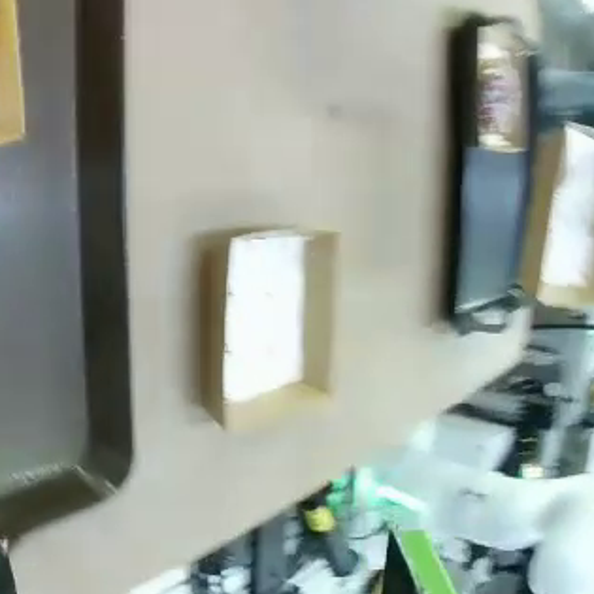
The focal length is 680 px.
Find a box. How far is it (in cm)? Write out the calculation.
Pixel: (268, 280)
Endpoints: (268, 229), (268, 423)
Span in the image = 423 - 229 = 194 px
Physical span ≈ 15.5 cm
Distance = focal length · physical span / span in the image = 680 · 15.5 / 194 = 54.3 cm
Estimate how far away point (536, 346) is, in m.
2.47
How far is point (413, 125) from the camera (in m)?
0.67
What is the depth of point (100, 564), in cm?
46.4
